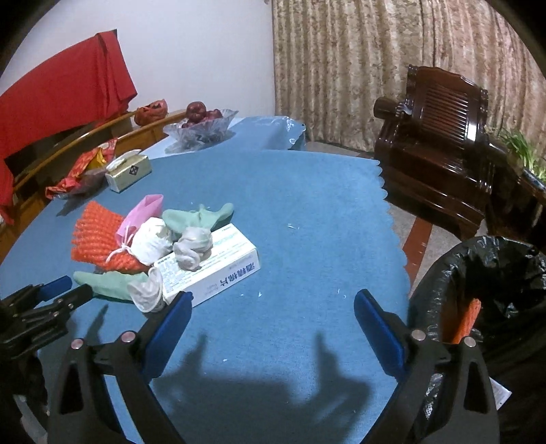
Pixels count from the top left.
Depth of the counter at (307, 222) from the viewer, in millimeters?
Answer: ~277 mm.
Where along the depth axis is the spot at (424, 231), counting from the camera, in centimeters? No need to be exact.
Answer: ~94 cm.
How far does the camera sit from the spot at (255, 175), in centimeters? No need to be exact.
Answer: ~39 cm.
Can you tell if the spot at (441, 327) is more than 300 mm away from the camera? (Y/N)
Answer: N.
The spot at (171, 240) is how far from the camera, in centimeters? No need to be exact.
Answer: ~21 cm.
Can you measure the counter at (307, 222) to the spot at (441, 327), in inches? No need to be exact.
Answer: ~8 in.
